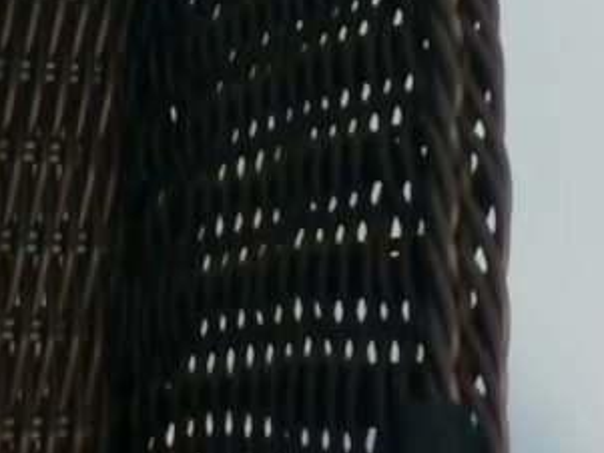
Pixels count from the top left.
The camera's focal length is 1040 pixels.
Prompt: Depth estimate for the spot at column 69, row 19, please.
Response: Estimated at 222 mm.

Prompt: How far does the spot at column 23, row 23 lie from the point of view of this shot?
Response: About 218 mm.

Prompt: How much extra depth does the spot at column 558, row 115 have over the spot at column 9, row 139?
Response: Roughly 46 mm.

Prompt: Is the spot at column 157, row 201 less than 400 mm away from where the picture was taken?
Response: yes

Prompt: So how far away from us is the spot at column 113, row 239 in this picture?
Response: The spot at column 113, row 239 sits about 222 mm away.

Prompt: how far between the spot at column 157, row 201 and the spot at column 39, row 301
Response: Around 32 mm.

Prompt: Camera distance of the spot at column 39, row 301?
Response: Roughly 215 mm.

